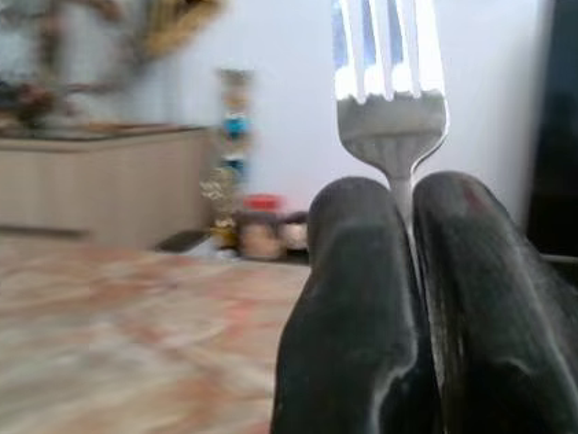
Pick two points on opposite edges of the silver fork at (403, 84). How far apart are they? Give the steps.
True size ≈ 2.2 cm
Edges: (336, 91), (442, 80)
Size in the image = sqrt((442 - 336)^2 + (91 - 80)^2) = 107 px
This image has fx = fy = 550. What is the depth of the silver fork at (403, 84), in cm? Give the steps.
Depth = focal length * true size / size in the image = 550 * 2.2 / 107 = 11.3 cm
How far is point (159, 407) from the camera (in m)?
0.460
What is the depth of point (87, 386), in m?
0.488
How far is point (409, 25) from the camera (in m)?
0.120
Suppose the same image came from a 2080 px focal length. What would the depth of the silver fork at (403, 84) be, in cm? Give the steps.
Depth = focal length * true size / size in the image = 2080 * 2.2 / 107 = 42.8 cm
